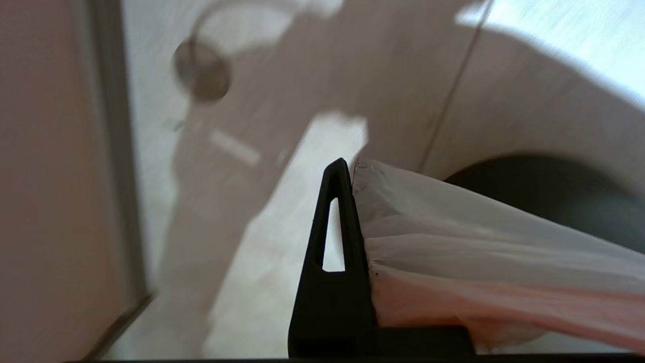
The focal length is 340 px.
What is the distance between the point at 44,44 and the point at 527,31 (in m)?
0.33

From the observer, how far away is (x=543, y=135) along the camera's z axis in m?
0.27

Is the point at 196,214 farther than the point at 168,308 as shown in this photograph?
No

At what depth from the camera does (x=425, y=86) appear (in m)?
0.28

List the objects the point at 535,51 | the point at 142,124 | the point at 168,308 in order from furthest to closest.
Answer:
the point at 168,308
the point at 142,124
the point at 535,51

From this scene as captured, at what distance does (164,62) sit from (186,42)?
0.094 feet

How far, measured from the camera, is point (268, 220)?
0.37 m

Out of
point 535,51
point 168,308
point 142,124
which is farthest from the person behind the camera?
point 168,308

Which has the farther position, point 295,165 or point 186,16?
point 295,165

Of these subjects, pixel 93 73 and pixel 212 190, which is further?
pixel 212 190

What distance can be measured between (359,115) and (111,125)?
8.88 inches

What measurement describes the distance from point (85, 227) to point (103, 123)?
108 millimetres

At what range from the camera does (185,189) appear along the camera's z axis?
352 millimetres

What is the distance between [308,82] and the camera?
10.85 inches

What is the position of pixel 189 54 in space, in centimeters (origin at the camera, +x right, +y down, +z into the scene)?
(-10.6, -10.1, 26.8)

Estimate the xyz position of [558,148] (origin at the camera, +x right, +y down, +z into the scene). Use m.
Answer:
(0.191, -0.027, 0.272)

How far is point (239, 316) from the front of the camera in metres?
0.49

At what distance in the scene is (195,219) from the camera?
380 mm

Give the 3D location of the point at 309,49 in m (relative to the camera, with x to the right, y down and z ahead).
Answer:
(-0.010, -0.101, 0.257)

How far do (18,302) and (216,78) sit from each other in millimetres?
256

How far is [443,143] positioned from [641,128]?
13.8cm

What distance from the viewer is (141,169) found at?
1.156 ft

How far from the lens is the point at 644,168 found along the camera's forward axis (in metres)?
0.26
